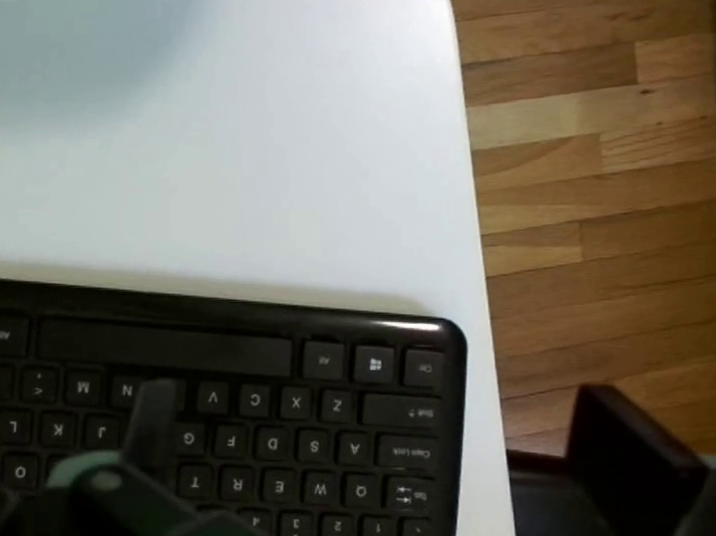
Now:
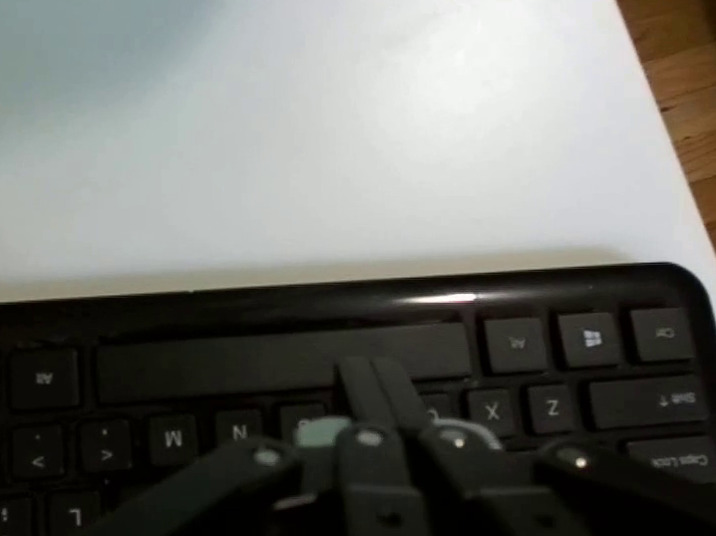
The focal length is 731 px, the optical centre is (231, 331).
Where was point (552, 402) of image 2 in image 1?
[338, 402]
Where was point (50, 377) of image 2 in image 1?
[8, 334]
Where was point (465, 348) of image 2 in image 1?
[288, 358]
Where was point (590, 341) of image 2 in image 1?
[374, 366]
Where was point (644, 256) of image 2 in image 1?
[436, 309]
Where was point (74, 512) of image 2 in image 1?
[12, 423]
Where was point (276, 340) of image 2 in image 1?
[163, 333]
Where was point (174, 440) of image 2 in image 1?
[83, 388]
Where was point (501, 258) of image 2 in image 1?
[335, 295]
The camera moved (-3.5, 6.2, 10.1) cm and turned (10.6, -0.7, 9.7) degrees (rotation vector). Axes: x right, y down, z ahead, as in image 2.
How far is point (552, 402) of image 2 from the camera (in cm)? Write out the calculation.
Same point in image 1: (338, 402)
Lens distortion: small
Without the rotation = (338, 402) rotated by (-10.6, 0.7, -9.7) degrees = (373, 521)
Disparity in x = 373 - 552 = -179 px
Pixels from centre = 373 - 231 = 142 px
Depth = (focal length * move right - pixels from centre * move ahead) / disparity = (731 * (-3.5) - 142 * 10.1) / (-179) = (-2558.5 - 1434.2) / (-179) = -3992.7 / (-179) = 22.3 cm
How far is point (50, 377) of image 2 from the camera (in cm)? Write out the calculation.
Same point in image 1: (8, 334)
Lens distortion: small
Without the rotation = (8, 334) rotated by (-10.6, 0.7, -9.7) degrees = (28, 508)
Disparity in y = 508 - 377 = 131 px
Pixels from centre = 508 - 331 = 177 px
Depth = (focal length * move down - pixels from centre * move ahead) / disparity = (731 * 6.2 - 177 * 10.1) / 131 = (4532.2 - 1787.7) / 131 = 2744.5 / 131 = 21.0 cm
